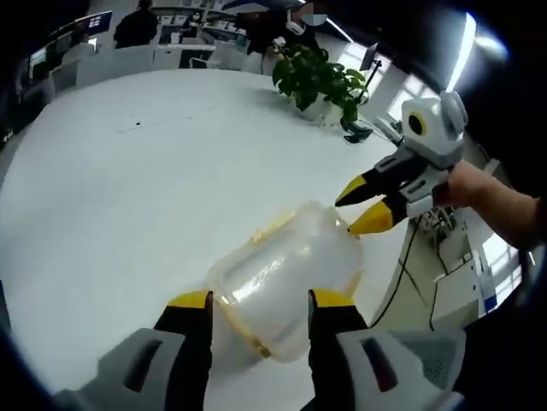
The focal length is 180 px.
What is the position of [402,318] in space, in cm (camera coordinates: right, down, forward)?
(121.3, 101.1, 107.0)

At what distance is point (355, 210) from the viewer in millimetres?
379

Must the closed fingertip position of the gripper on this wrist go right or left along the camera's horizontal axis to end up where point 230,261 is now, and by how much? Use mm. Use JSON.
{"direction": "left", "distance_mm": 44}

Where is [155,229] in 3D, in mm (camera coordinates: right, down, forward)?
(-147, 29, 200)

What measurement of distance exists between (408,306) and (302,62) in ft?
6.737

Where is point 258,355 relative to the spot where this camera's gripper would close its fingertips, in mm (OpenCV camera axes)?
(-9, 117, 29)

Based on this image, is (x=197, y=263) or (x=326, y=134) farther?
(x=326, y=134)

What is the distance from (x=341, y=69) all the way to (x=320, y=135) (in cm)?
26.5

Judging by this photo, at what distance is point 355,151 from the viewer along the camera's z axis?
62.1 centimetres

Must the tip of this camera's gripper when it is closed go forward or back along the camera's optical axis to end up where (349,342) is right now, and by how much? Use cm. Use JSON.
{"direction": "back", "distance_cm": 7.5}

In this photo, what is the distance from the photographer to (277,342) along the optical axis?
165 millimetres

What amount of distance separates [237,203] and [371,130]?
0.797 meters

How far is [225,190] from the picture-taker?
0.922ft

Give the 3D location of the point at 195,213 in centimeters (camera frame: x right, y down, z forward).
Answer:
(-10.2, 0.9, 23.6)

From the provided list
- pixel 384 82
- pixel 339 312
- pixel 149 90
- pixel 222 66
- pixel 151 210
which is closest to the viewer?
pixel 339 312

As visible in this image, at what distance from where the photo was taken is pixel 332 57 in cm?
377.6

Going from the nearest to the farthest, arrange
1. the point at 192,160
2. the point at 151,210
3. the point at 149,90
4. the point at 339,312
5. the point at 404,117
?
1. the point at 339,312
2. the point at 404,117
3. the point at 151,210
4. the point at 192,160
5. the point at 149,90

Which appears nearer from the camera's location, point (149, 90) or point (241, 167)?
point (241, 167)

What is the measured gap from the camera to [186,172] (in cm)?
27.5

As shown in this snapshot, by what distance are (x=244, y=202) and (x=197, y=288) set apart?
147 millimetres

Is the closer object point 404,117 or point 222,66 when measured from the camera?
point 404,117

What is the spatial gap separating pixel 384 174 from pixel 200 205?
0.252 m

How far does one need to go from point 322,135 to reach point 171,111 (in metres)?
0.485

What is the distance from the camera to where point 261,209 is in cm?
28.3

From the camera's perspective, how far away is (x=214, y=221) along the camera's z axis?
241 mm

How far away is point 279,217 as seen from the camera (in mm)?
287

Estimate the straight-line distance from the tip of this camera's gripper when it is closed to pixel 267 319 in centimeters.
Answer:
9.4
